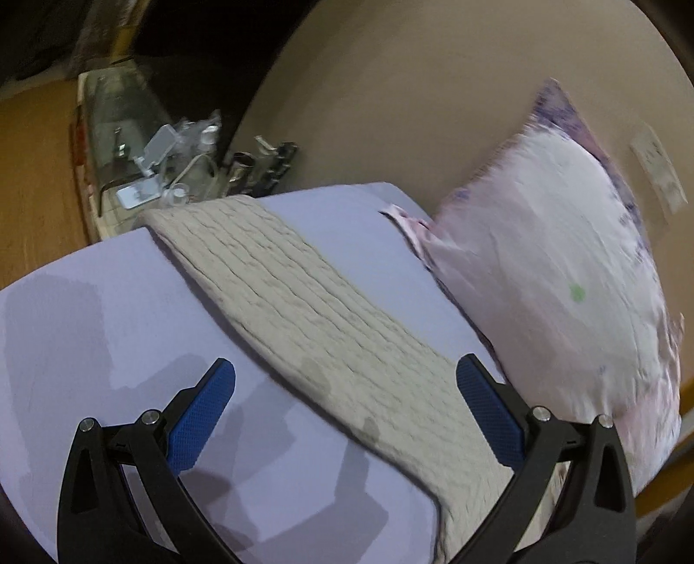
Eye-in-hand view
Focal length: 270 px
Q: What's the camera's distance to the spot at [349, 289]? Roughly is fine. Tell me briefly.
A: Estimated at 219mm.
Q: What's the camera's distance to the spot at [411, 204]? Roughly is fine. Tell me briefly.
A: Estimated at 455mm.
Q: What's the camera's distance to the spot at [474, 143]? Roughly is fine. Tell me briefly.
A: Estimated at 387mm.
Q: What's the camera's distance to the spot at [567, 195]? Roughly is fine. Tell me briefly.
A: Estimated at 247mm.
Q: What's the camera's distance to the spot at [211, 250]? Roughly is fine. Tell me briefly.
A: Estimated at 156mm.
